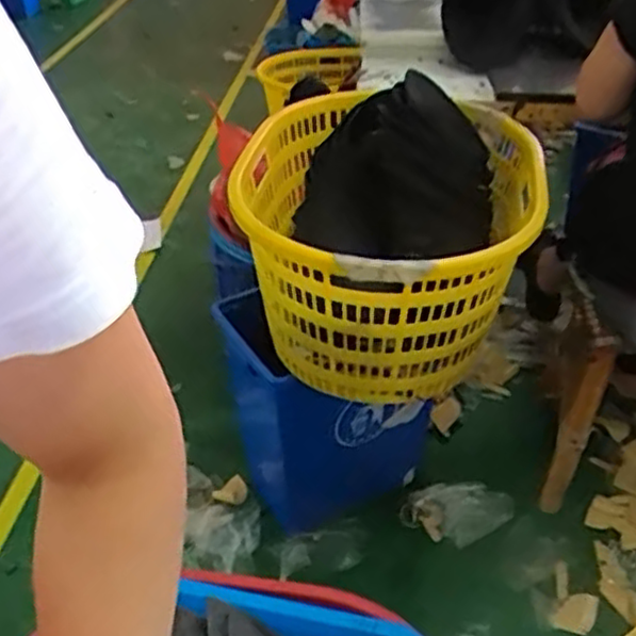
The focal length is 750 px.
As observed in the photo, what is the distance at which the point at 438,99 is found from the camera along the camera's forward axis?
1.410 meters

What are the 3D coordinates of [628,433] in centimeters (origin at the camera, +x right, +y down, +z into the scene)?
(71.1, 26.4, 170.6)

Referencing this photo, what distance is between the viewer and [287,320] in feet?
3.687

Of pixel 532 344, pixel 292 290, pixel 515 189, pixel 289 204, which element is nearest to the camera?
pixel 292 290

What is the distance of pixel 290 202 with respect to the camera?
55.66 inches

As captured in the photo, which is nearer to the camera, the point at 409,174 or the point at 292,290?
the point at 292,290

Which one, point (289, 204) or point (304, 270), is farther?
point (289, 204)

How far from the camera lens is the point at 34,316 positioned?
0.788 ft

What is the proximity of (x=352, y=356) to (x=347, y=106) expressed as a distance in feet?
1.947

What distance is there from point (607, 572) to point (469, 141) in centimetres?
85.4

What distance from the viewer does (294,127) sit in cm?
147.7

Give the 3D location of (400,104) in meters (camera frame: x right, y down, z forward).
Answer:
(0.143, -0.371, 1.313)

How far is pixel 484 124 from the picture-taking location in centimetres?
137.8

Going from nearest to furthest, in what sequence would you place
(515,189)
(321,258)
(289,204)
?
(321,258)
(515,189)
(289,204)

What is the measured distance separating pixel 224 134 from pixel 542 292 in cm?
117.3

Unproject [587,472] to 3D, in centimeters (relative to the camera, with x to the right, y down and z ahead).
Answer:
(58.4, 33.4, 160.9)

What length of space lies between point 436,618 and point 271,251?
0.751 meters

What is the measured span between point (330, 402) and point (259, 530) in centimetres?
38.0

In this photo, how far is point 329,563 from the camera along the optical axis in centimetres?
145.5

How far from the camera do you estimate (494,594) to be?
135.3 centimetres

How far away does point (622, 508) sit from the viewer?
4.899ft

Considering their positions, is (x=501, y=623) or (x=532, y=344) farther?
(x=532, y=344)

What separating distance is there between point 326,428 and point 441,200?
44.1cm
